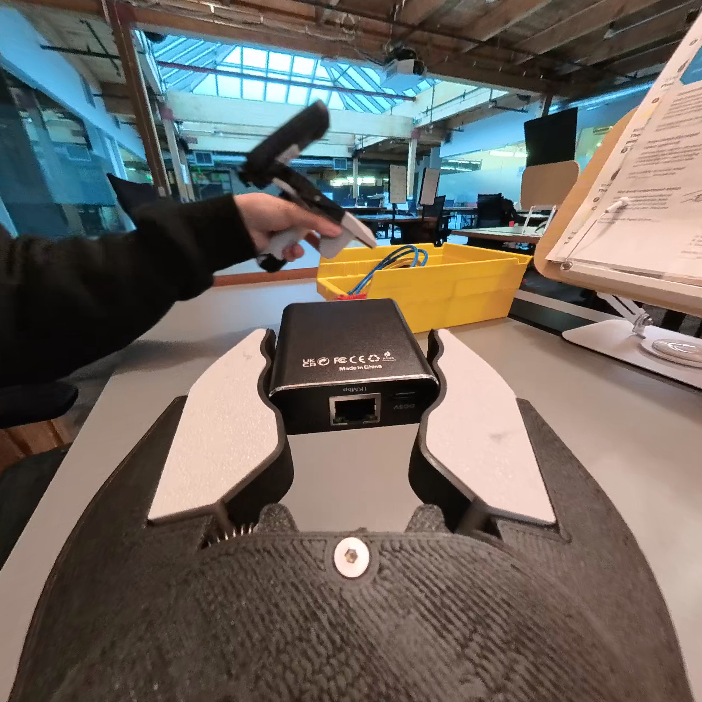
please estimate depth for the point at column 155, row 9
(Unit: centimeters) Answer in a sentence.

The range from the camera to the point at column 155, row 9 is 355.1 cm.

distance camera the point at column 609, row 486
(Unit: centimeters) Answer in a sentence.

Relative to the camera, the point at column 609, row 486 sits at a depth of 20.6 cm.

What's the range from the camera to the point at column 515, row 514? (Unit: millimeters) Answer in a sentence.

The point at column 515, row 514 is at a depth of 60 mm.

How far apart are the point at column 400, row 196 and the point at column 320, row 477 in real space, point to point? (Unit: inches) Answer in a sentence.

The distance of the point at column 400, row 196 from the point at column 320, row 477 is about 122.3 in.

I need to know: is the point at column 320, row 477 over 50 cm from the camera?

No

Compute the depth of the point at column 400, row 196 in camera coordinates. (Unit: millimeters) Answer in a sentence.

The z-distance from the camera to the point at column 400, row 196 is 2843 mm.

